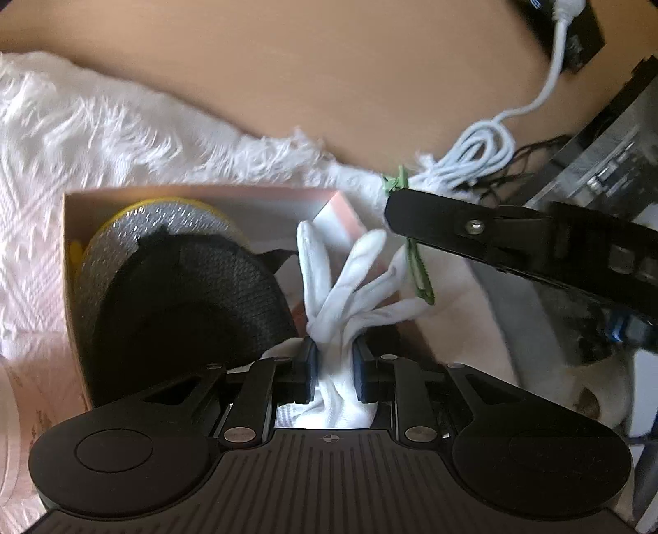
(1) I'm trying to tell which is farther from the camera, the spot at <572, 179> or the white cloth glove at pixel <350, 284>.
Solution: The spot at <572, 179>.
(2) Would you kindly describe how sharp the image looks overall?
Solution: The image is a little soft, with fine details slightly blurred.
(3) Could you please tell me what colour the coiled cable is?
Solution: The coiled cable is white.
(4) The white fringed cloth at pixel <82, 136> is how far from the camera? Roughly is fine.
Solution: 125 mm.
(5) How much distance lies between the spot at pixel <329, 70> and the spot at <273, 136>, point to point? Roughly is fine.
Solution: 74 mm.
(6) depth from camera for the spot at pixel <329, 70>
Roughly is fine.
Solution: 202 mm.
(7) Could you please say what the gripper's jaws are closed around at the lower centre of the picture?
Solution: It is a fabric glove with its fingers spread upwards.
